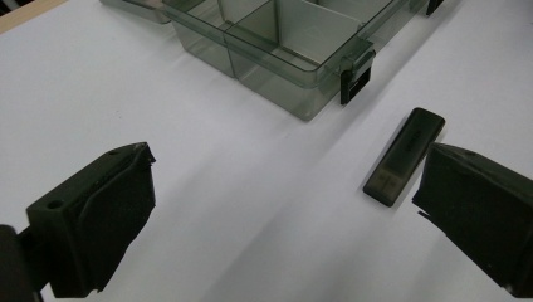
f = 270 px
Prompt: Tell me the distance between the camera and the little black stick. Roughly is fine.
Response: 14 cm from the camera.

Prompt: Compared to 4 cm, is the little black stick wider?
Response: no

